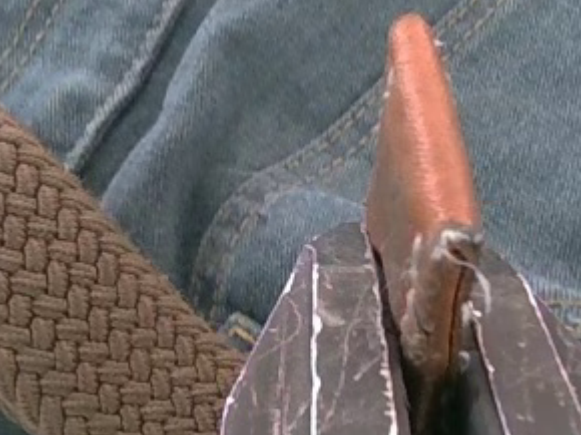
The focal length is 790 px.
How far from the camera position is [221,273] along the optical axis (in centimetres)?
17.4

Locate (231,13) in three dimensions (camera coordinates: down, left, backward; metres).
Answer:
(-0.052, 0.015, -0.202)

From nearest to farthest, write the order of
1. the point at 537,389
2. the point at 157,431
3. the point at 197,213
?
1. the point at 537,389
2. the point at 157,431
3. the point at 197,213

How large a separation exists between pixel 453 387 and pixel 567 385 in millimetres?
10

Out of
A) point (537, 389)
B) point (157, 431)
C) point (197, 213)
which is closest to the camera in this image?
point (537, 389)

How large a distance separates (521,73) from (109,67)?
0.342ft

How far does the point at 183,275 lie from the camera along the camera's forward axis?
179mm

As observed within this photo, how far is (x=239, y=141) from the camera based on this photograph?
0.619ft

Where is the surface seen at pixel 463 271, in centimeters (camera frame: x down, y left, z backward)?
(0.5, -1.5, -6.6)

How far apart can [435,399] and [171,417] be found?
0.195 feet

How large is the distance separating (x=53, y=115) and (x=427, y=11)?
0.322 feet

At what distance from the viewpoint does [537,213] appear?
6.78 inches

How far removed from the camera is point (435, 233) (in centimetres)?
6.6

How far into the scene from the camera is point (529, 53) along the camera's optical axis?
0.190 metres

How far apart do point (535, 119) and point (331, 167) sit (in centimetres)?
5.0

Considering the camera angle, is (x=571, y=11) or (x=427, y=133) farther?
(x=571, y=11)

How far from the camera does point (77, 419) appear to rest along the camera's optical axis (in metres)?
0.122

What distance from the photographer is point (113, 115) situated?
0.197m

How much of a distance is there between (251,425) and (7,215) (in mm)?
80

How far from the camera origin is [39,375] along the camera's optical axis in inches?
4.85

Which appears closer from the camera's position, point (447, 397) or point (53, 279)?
point (447, 397)

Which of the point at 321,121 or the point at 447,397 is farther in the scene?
the point at 321,121

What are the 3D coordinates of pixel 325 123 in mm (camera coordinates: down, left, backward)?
(-22, -9, -189)
